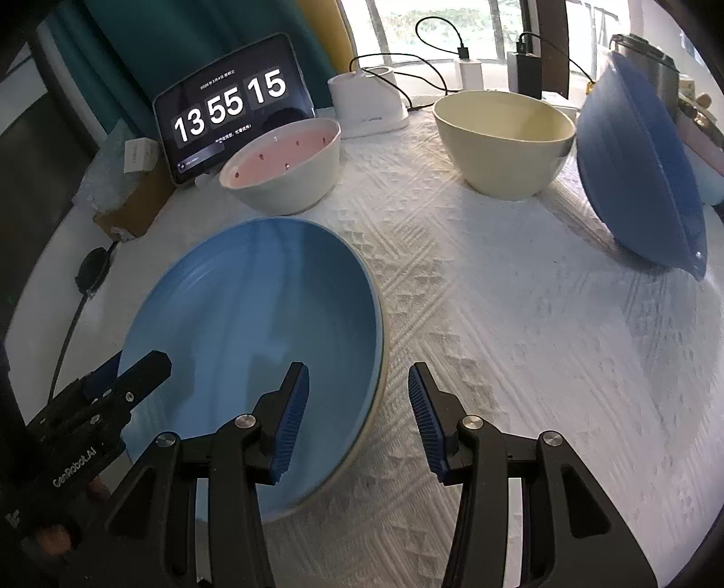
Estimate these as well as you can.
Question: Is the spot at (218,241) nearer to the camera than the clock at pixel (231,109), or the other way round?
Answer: The spot at (218,241).

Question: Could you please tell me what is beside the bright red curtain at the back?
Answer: The curtain is teal, not red; a screen is beside it.

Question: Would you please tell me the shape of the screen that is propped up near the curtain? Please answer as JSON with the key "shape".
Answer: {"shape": "rectangular"}

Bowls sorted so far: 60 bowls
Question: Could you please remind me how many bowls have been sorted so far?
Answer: 60 bowls

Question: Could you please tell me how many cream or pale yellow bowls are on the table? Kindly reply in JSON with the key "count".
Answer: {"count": 1}

